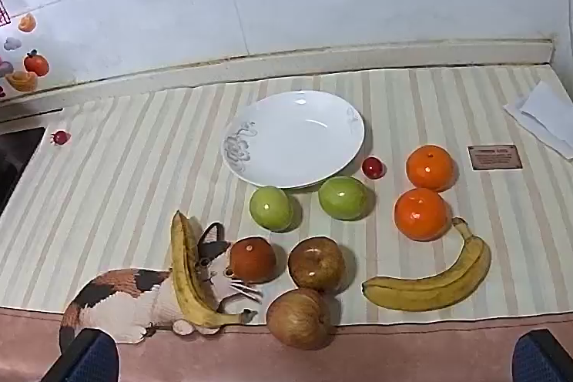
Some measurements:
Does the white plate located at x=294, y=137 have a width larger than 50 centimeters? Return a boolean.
false
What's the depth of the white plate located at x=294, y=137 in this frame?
73.1 centimeters
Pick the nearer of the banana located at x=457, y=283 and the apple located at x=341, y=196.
the banana
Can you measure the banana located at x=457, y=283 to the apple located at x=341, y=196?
17.7 centimeters
